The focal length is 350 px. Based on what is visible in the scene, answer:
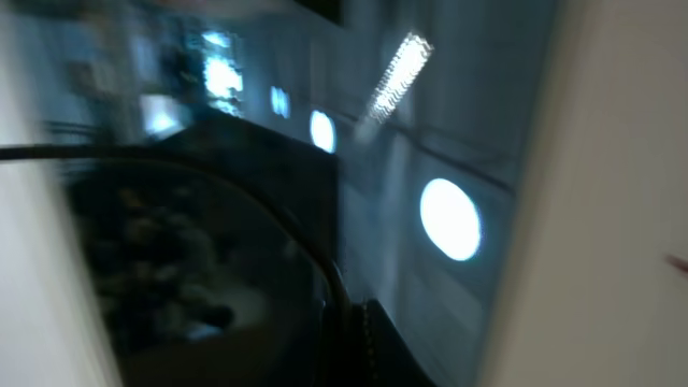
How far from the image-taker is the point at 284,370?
0.059 m

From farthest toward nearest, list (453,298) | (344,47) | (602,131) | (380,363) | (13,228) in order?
1. (344,47)
2. (453,298)
3. (602,131)
4. (13,228)
5. (380,363)

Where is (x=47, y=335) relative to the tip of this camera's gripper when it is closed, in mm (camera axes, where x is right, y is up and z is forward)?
(-450, -181, 427)

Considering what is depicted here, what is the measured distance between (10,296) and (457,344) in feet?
6.717

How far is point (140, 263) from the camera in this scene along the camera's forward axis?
2325 mm

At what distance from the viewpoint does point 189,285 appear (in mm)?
2510

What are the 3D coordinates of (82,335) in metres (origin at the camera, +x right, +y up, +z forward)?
(-0.421, -0.226, 0.549)

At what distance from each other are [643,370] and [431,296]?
1423 millimetres

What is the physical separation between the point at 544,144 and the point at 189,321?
2525 mm

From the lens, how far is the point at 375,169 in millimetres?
2422

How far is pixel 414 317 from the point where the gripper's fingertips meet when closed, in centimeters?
250.9

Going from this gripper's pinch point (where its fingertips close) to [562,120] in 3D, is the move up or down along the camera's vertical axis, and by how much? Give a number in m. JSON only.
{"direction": "up", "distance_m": 0.191}

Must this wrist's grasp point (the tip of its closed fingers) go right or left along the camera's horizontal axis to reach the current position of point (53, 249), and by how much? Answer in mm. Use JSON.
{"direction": "left", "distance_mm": 413}

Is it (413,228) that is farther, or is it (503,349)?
(413,228)

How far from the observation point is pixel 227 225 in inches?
99.23

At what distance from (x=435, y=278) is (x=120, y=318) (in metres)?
2.145

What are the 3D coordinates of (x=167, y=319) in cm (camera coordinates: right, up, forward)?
(-127.7, -89.5, 246.5)

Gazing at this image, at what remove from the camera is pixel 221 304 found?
8.519ft

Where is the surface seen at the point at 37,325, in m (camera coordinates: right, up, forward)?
(-0.456, -0.193, 0.509)

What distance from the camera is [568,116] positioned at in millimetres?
741

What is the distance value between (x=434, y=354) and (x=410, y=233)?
80.7 centimetres

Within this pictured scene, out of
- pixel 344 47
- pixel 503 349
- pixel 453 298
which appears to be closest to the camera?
pixel 503 349

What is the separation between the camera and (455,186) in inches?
71.20

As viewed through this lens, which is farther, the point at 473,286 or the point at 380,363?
the point at 473,286

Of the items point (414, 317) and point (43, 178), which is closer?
point (43, 178)

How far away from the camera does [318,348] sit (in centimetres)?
6.7

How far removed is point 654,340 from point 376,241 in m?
1.951
